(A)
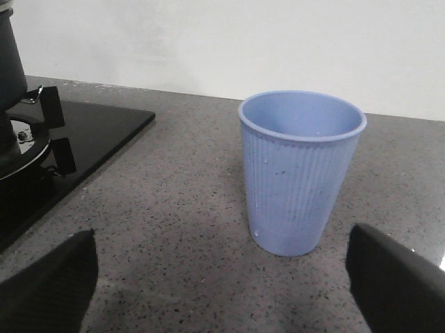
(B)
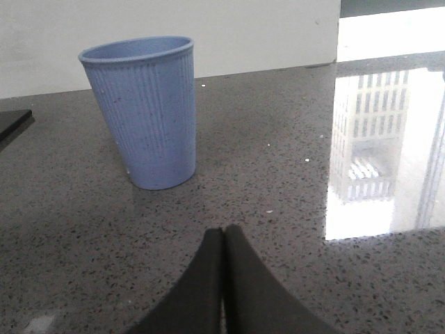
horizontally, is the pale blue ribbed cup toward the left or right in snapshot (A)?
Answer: right
